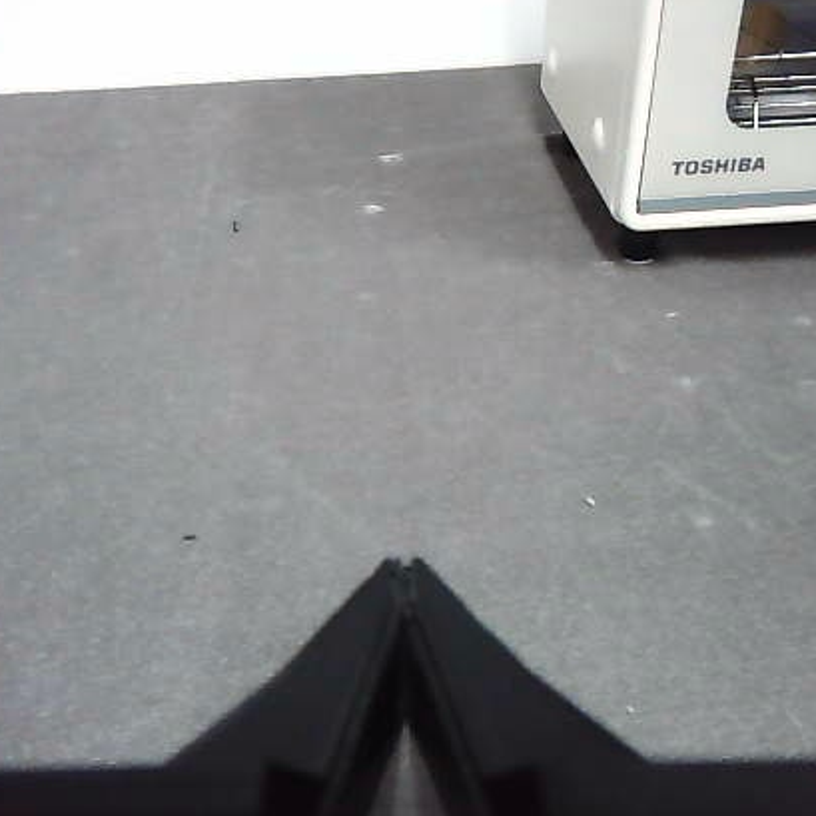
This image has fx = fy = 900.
**Question:** Gripper needs to face the oven at (809,76). What's the shift across and up/down?
**Answer:** 166mm right, 67mm up

**Question:** Please report the distance between the lens and the oven at (809,76).
**Answer:** 375mm

